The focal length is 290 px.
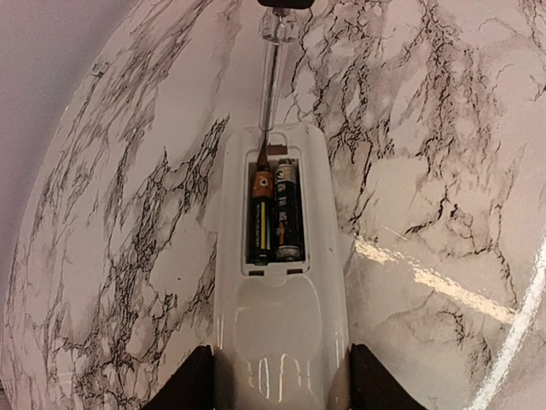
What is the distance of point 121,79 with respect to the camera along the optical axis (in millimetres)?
269

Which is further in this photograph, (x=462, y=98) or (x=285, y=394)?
(x=462, y=98)

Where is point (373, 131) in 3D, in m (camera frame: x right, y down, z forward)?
(0.051, -0.043, 0.145)

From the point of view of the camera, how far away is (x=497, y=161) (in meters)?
0.11

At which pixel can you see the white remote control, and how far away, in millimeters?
[280,342], 87 millimeters

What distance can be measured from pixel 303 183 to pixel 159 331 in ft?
0.45

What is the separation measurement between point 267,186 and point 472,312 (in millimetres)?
109

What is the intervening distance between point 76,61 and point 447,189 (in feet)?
1.65

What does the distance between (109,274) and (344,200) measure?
18.6cm

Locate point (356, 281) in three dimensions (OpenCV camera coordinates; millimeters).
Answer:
(37, 33, 131)

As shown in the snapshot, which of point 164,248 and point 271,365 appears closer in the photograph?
point 271,365

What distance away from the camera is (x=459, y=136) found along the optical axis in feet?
0.41

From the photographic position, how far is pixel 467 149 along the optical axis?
0.401 feet

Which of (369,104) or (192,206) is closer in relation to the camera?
(369,104)

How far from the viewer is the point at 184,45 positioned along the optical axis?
0.768 feet

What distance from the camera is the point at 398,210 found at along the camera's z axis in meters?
0.13

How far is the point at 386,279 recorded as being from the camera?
4.94 inches

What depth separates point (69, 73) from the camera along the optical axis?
333 mm
